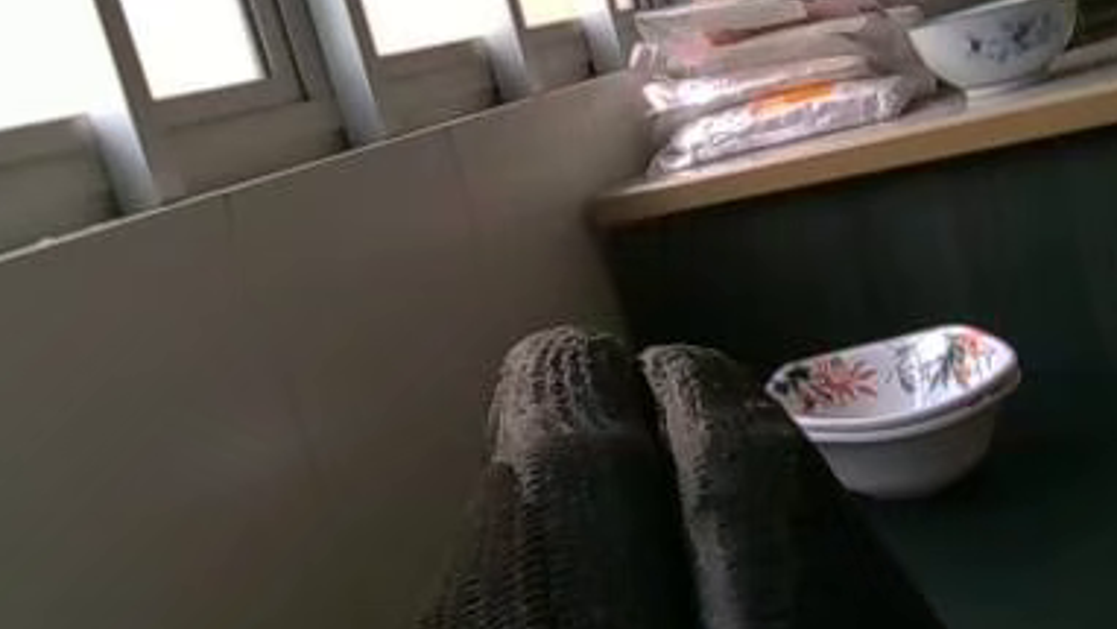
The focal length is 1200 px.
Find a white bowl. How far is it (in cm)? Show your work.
Pixel: (989, 48)
Edges: (928, 66), (1074, 24)
Size in pixels = sqrt((1074 - 928)^2 + (66 - 24)^2) = 152 px
True size ≈ 10.0 cm
Distance from the camera = focal length * true size / size in pixels = 1200 * 10.0 / 152 = 78.9 cm
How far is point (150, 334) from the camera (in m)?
0.52
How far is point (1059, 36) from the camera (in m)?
0.81
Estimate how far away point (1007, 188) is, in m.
0.76
